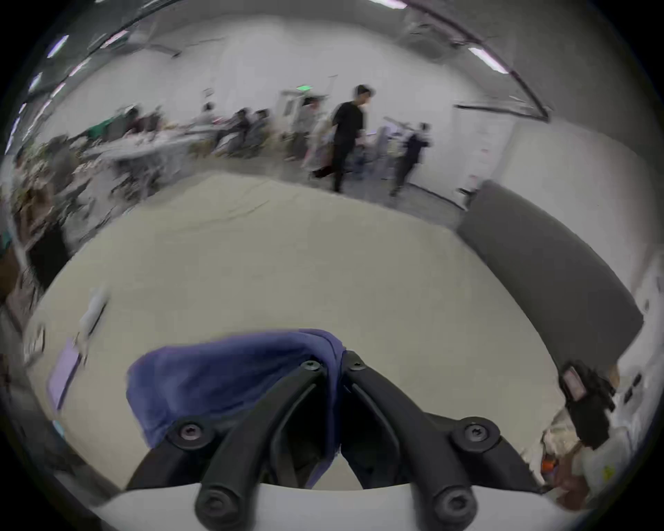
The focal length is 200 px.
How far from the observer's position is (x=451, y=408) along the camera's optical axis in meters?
0.316

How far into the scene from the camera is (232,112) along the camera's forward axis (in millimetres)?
4698

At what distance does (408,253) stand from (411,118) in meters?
7.054

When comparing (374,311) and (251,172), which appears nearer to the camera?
(374,311)

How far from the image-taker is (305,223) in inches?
32.57

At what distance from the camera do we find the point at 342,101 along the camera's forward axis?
4.883 metres

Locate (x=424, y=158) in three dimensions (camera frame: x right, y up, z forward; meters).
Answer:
(3.424, 4.006, 6.112)

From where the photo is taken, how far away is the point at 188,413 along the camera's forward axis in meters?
0.202

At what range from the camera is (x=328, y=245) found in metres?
0.728

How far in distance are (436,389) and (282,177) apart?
3.594 m

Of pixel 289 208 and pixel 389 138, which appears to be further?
pixel 389 138

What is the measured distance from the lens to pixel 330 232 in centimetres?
82.4

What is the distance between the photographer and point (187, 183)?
2.914ft

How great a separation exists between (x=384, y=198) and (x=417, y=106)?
4.408m

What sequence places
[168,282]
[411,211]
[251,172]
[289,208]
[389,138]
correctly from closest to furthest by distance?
[168,282] → [289,208] → [251,172] → [411,211] → [389,138]

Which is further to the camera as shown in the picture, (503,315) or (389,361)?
(503,315)

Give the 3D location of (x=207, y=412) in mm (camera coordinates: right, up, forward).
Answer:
(-204, -239, 219)

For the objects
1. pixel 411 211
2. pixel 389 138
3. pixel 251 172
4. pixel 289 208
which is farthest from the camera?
pixel 389 138

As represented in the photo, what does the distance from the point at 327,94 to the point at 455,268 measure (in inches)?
265.24

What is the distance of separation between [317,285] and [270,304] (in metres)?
0.149

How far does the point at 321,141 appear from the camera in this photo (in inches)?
145.40

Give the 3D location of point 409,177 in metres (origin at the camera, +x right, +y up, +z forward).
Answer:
(2.933, 3.341, 6.611)

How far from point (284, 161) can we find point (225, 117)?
10.814ft
